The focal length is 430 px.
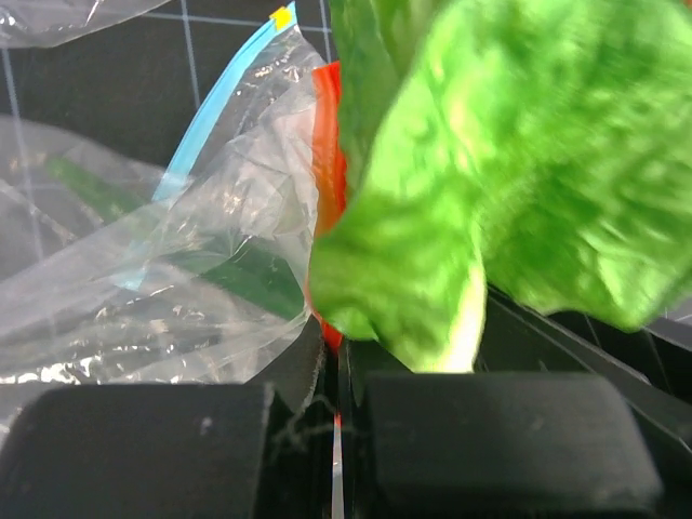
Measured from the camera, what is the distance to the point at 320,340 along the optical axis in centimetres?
10.8

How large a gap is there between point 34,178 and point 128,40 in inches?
4.15

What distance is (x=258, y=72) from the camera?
293 millimetres

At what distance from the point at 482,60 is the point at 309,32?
0.866 ft

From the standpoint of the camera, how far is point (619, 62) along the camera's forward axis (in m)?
0.095

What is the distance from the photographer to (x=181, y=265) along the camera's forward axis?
0.288 meters

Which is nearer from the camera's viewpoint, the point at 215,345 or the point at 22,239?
the point at 22,239

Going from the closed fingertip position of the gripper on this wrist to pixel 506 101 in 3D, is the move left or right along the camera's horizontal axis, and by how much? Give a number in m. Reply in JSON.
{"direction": "right", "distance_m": 0.043}

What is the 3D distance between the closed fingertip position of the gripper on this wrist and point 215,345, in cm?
17.8

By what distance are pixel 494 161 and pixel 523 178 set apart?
0.011 m

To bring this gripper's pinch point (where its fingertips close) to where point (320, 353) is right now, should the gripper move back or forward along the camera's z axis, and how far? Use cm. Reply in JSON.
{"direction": "back", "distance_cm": 5.0}

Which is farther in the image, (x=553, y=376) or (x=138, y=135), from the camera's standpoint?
(x=138, y=135)

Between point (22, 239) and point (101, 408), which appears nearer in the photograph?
point (101, 408)

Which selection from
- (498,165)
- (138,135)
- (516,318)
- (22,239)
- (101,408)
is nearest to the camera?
(101,408)

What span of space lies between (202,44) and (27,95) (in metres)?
0.111

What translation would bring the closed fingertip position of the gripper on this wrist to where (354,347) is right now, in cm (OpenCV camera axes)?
(0.5, 0.2, -4.8)

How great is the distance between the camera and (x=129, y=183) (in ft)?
0.890

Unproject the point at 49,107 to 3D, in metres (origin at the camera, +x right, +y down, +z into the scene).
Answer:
(-0.180, -0.093, 0.253)

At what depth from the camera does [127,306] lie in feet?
0.916

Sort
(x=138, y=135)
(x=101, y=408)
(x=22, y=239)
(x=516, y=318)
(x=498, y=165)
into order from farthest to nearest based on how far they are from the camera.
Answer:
(x=138, y=135) > (x=22, y=239) > (x=516, y=318) > (x=498, y=165) > (x=101, y=408)

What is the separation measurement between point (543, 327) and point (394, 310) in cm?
6.6

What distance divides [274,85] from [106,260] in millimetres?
163

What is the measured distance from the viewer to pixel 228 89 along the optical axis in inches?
11.44

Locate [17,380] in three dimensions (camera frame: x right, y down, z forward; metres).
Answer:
(-0.197, 0.071, 0.252)

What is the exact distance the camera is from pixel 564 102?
0.341 ft

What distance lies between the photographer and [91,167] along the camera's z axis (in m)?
0.262

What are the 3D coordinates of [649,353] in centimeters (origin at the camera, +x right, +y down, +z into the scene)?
(10.9, 3.3, 15.1)
